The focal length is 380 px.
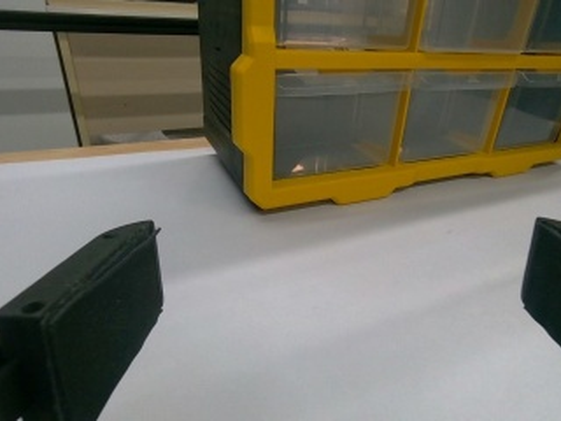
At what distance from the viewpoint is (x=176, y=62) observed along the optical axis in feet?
4.31

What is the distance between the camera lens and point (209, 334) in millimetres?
192

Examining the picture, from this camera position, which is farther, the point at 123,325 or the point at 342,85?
the point at 342,85

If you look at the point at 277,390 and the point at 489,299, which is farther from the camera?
the point at 489,299

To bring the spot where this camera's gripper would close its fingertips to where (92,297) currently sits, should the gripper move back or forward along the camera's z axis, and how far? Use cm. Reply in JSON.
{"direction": "back", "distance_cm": 4.6}

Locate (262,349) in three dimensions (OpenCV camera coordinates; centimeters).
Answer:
(-0.9, 6.7, 18.3)

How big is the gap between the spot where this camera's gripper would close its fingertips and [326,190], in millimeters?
194

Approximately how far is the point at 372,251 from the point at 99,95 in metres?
1.26

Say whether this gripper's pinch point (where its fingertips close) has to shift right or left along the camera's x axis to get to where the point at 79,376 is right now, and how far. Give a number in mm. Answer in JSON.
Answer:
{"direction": "left", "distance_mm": 49}

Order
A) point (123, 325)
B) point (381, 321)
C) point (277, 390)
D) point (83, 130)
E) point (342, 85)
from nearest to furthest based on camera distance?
point (123, 325) < point (277, 390) < point (381, 321) < point (342, 85) < point (83, 130)

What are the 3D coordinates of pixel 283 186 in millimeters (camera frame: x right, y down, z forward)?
(2, -18, 289)

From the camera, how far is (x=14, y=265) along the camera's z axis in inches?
9.29

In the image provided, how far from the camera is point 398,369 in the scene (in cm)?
17.4

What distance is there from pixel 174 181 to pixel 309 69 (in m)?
0.16

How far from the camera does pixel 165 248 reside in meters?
0.26

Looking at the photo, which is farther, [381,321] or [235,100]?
[235,100]

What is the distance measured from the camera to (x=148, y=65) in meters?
1.28

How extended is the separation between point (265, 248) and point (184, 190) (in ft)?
0.37

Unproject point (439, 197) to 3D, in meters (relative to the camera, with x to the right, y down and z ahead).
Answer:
(0.145, -0.012, 0.339)

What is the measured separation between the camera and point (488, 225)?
0.30 metres

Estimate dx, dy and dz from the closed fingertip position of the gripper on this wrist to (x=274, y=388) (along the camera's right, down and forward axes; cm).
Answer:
(-1.9, 7.0, 5.2)

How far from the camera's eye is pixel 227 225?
0.28m

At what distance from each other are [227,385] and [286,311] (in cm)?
5.3

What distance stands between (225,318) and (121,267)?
134mm

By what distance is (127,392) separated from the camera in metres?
0.16

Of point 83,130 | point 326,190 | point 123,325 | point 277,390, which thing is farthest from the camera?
point 83,130

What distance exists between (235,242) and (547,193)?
30.5 cm
